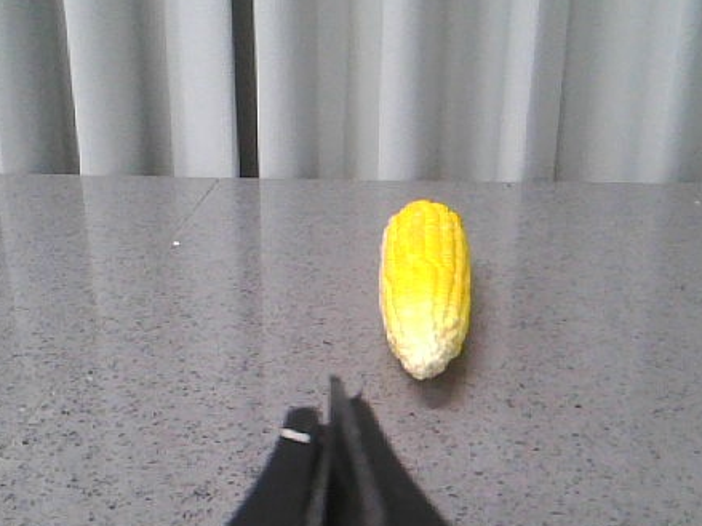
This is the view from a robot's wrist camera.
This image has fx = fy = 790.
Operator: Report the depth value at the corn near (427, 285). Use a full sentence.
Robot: Judging by eye, the corn near (427, 285) is 38.3 centimetres from the camera.
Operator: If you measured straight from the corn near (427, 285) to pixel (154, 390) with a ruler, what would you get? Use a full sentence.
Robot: The direct distance between the corn near (427, 285) and pixel (154, 390) works out to 13.8 centimetres.
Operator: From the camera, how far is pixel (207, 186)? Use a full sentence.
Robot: The estimated depth of pixel (207, 186) from the camera is 72.8 centimetres.
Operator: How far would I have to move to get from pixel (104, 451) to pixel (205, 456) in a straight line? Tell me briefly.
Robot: The distance separating pixel (104, 451) and pixel (205, 456) is roughly 4.1 centimetres.
